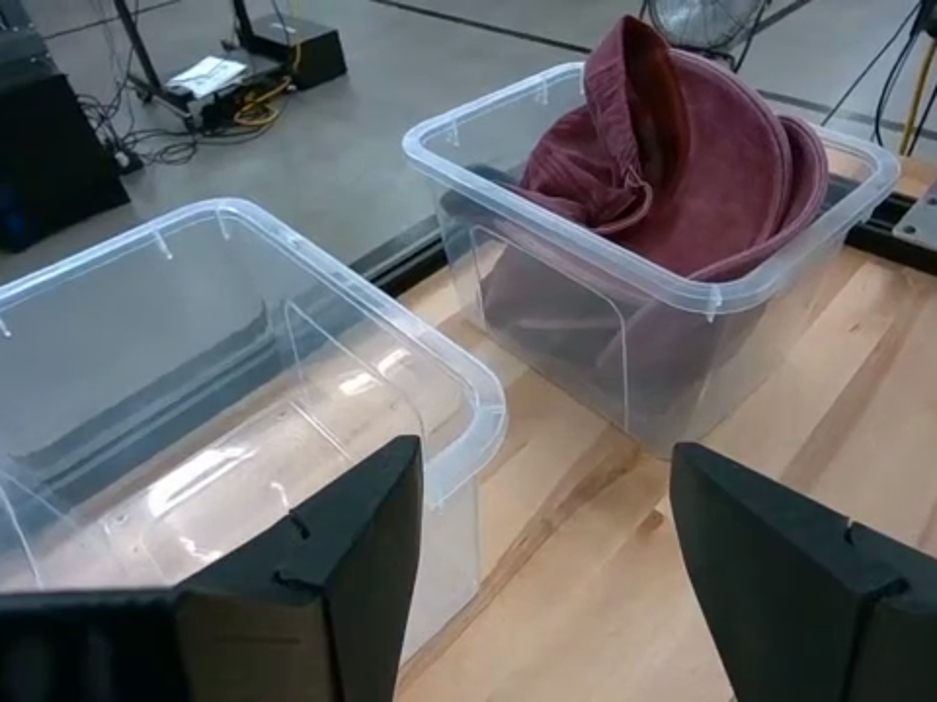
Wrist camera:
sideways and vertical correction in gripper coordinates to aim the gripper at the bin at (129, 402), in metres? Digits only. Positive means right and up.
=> -0.24, -0.11
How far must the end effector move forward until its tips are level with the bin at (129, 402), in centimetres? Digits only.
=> 26
